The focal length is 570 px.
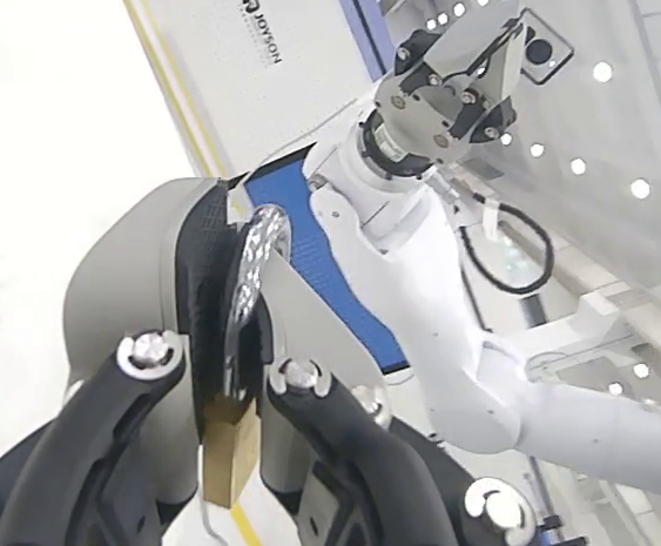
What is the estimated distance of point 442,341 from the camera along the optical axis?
0.629 m

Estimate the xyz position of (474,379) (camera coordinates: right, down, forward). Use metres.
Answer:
(0.159, 0.118, 0.666)

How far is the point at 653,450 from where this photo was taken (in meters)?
0.655

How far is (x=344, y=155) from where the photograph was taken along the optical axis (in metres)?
0.505

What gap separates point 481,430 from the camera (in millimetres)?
685

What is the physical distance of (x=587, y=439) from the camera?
667mm

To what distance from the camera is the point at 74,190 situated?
0.411 metres

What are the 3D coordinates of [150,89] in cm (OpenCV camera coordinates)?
(-22.4, -23.0, 67.0)

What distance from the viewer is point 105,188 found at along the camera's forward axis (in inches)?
18.36

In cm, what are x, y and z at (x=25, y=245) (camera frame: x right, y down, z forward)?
(-19.3, -1.6, 33.1)

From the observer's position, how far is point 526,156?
891.9cm

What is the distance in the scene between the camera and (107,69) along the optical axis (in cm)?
55.0
